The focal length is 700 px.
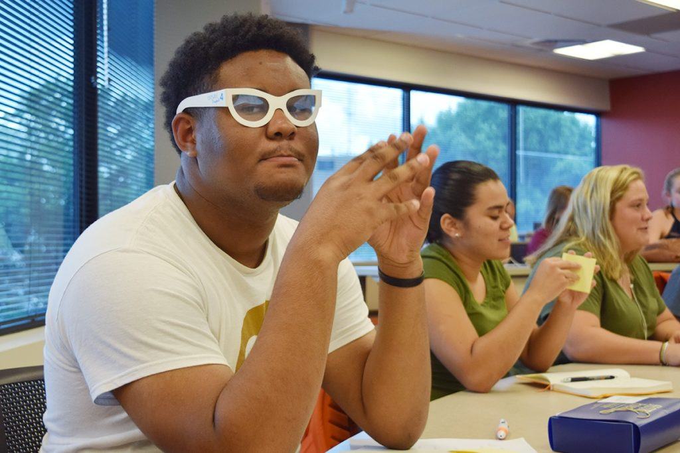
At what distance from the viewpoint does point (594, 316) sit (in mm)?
2434

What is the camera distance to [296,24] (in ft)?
21.5

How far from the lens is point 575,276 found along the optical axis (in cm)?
207

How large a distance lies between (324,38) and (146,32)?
8.74ft

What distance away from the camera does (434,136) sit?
802cm

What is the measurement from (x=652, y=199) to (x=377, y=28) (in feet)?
14.5

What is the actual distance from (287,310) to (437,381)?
1.24 meters

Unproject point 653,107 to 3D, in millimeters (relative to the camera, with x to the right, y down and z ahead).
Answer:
(3976, -1518, 8852)

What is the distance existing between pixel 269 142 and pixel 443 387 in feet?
3.94

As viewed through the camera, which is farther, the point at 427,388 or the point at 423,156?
the point at 427,388

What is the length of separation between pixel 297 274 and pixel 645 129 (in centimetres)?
895

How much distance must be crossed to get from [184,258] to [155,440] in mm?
301

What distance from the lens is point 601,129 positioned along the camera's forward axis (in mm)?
9484

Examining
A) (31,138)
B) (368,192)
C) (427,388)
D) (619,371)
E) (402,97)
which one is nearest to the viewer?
(368,192)

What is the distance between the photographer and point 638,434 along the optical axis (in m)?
1.23

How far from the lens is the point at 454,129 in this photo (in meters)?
8.22

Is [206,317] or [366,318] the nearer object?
[206,317]

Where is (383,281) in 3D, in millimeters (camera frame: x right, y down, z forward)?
(85, 108, 1369)

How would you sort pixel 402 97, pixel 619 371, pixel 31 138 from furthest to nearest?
pixel 402 97 → pixel 31 138 → pixel 619 371

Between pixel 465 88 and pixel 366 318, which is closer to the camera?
pixel 366 318

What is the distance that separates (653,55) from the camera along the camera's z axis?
7.76 metres

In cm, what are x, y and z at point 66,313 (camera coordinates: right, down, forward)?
(-41, 13, 105)

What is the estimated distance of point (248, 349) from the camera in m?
1.23
